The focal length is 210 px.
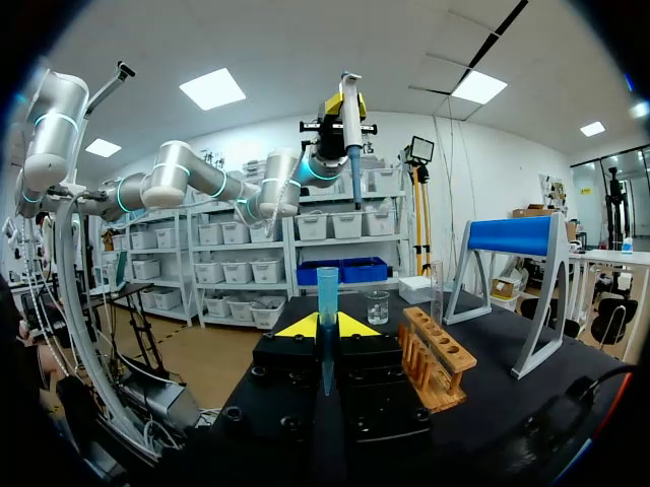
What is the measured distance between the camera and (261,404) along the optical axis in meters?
0.056

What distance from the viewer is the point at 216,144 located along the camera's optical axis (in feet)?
8.400

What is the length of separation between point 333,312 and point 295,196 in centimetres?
45.9

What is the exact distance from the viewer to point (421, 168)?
1.963 metres

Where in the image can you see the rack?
(437, 356)

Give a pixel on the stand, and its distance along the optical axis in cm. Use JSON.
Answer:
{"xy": [513, 234], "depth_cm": 30.6}

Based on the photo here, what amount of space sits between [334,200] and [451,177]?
171.1 cm

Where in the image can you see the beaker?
(377, 306)

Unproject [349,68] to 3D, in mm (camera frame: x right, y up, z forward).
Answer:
(205, 1696, 1654)

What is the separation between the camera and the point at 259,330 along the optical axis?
81.55 inches

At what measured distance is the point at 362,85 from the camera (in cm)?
194.7

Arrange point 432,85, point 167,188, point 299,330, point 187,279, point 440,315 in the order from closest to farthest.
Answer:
point 299,330, point 440,315, point 167,188, point 432,85, point 187,279

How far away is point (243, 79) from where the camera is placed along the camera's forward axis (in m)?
1.635

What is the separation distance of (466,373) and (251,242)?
2176 millimetres

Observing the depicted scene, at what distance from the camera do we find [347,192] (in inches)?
80.11

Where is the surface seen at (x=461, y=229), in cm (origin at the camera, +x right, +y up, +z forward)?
(179.7, 10.1, 252.0)

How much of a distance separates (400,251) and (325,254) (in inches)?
35.12

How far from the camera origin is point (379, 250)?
2526 mm

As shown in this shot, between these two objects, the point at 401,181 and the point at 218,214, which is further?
the point at 218,214

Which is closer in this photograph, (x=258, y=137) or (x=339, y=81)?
(x=339, y=81)
